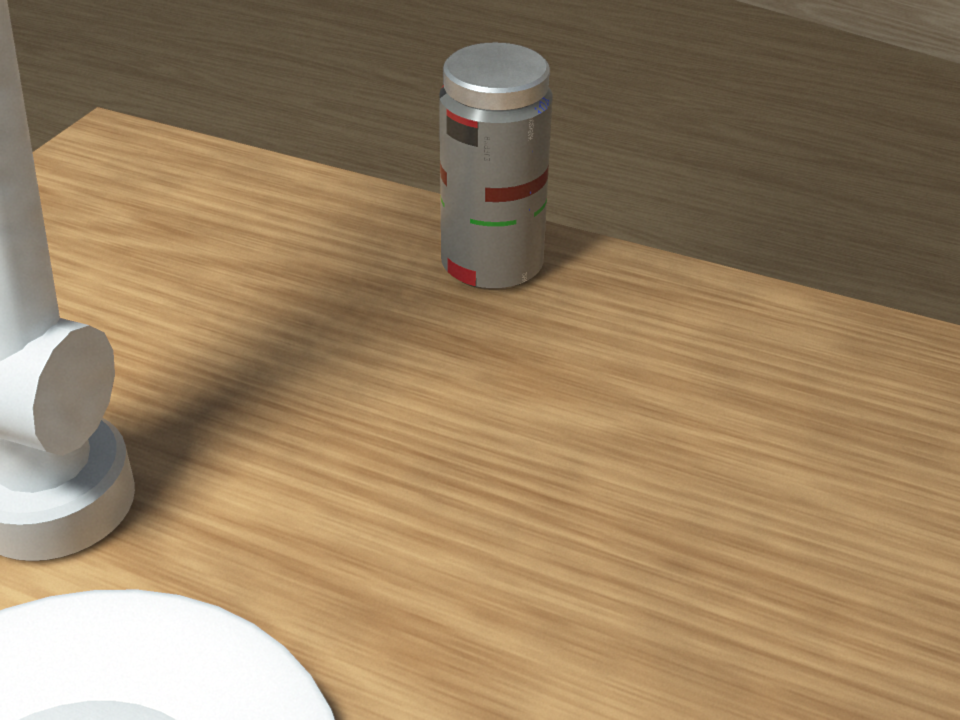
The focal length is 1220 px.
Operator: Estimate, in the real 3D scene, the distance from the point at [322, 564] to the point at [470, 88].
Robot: about 28.6cm
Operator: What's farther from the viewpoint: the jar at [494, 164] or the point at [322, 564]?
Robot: the jar at [494, 164]
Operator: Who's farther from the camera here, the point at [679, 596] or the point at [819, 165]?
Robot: the point at [819, 165]
